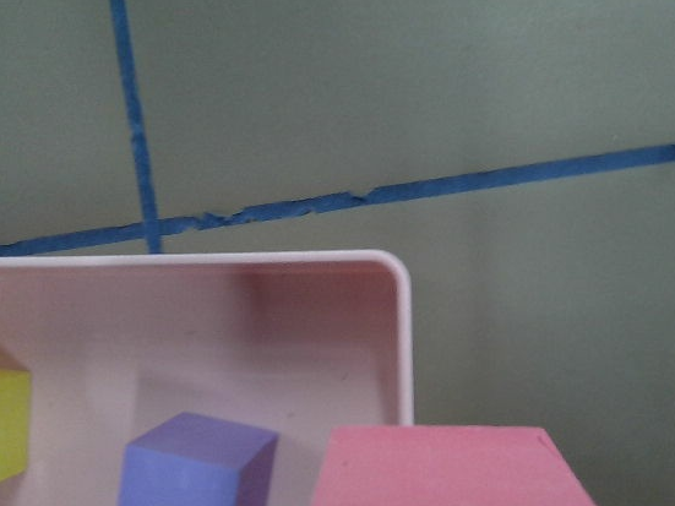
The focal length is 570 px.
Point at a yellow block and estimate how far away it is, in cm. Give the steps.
Pixel: (12, 381)
Edge pixels: (14, 370), (14, 474)
Size in pixels = 474 - 370 = 104 px
True size ~ 6.5 cm
Depth = focal length * true size / size in pixels = 570 * 6.5 / 104 = 35.6 cm
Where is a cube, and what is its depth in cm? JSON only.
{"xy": [191, 504], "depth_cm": 28.0}
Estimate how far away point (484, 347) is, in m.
0.323
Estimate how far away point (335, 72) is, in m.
0.329
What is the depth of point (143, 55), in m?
0.343
